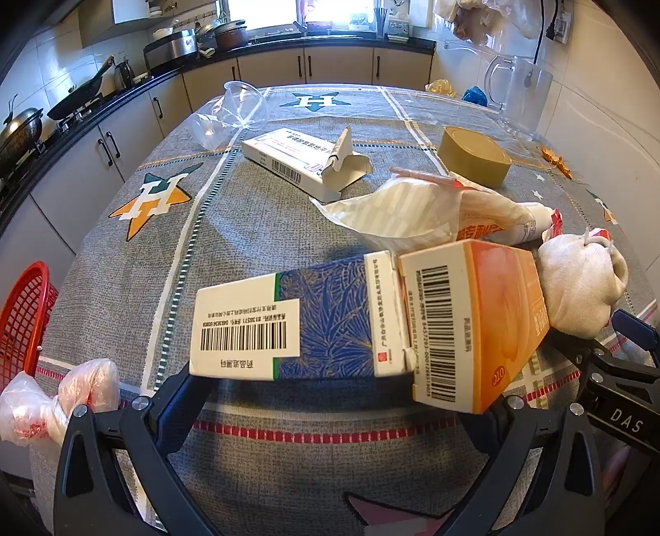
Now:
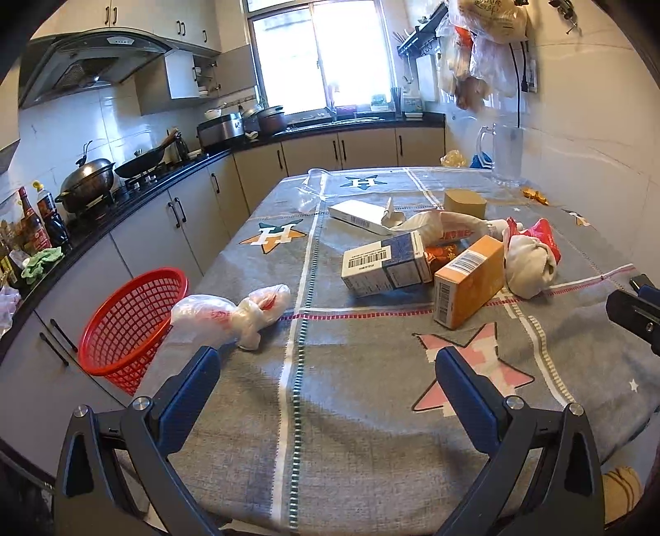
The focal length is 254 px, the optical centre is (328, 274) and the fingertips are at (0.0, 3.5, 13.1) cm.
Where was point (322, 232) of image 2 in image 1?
[219, 192]
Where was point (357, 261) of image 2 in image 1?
[218, 334]
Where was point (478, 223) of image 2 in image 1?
[516, 217]
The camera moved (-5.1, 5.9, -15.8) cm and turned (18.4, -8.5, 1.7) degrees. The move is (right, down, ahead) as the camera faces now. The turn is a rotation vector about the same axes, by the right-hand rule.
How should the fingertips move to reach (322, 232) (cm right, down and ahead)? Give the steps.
Same point in image 1: (219, 192)
Lens distortion: too large to triangulate
Depth ~ 36.4 cm
Right of the camera = (x - centre x) * depth / focal length = (322 - 328) * 36.4 / 254 = -0.9 cm
Down from the camera = (y - centre y) * depth / focal length = (232 - 274) * 36.4 / 254 = -6.0 cm
Offset = (right, down, depth) - fingertips = (-0.9, -6.0, 36.4) - (0.0, 3.5, 13.1) = (-0.9, -9.5, 23.3) cm
If I closed now, would that point be between the fingertips? no
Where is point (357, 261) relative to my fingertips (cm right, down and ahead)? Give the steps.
Same point in image 1: (218, 334)
Lens distortion: small
Without the rotation = (218, 334) rotated by (-18.4, 8.5, -1.7) degrees = (252, 428)
Disparity in y = 428 - 261 = 167 px
Pixels from centre = 428 - 274 = 154 px
Depth = (focal length * move down - pixels from centre * move ahead) / disparity = (254 * 5.9 - 154 * (-15.8)) / 167 = (1498.6 - (-2433.2)) / 167 = 3931.8 / 167 = 23.5 cm
Right of the camera = (x - centre x) * depth / focal length = (357 - 328) * 23.5 / 254 = 2.7 cm
Down from the camera = (y - centre y) * depth / focal length = (261 - 274) * 23.5 / 254 = -1.2 cm
Offset = (right, down, depth) - fingertips = (2.7, -1.2, 23.5) - (0.0, 3.5, 13.1) = (2.7, -4.7, 10.4) cm
If I closed now, would that point be between the fingertips? no
